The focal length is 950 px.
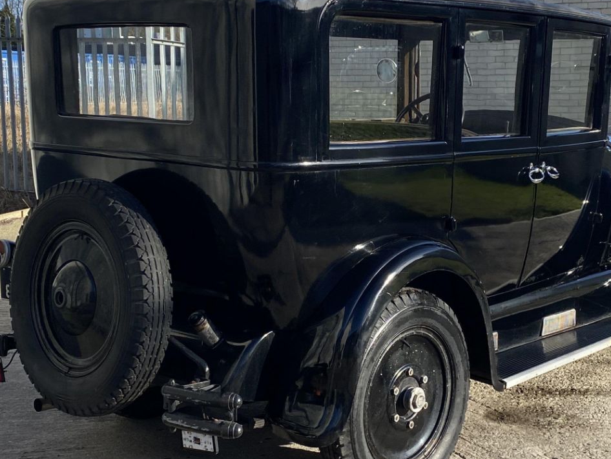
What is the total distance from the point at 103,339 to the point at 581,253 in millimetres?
2733

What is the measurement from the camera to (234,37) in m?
3.56

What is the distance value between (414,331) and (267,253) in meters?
0.68

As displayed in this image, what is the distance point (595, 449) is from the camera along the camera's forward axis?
434 centimetres

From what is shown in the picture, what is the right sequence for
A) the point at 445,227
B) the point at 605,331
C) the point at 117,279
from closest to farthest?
the point at 117,279 → the point at 445,227 → the point at 605,331

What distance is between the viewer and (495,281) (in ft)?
15.0

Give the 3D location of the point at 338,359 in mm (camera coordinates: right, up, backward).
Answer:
(124, -474, -3503)

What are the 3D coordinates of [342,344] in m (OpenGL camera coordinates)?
(0.14, -0.42, -3.50)

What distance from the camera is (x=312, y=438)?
3512 millimetres

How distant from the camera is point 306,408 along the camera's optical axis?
354cm

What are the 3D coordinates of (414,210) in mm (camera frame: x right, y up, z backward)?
(466, 81, -4026)

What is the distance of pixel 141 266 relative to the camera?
11.3 feet

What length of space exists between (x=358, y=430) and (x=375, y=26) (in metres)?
1.61

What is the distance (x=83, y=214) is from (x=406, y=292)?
1.27 meters

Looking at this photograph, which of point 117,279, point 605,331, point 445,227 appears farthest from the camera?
point 605,331

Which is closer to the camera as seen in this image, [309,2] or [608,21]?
[309,2]

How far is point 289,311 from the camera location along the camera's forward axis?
366cm

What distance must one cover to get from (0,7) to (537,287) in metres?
23.8

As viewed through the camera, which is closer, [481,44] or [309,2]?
[309,2]

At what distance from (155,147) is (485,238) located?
158cm

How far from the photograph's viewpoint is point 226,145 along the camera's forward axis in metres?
3.63

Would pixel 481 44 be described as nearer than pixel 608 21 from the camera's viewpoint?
Yes

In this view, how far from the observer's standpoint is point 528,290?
4.81m
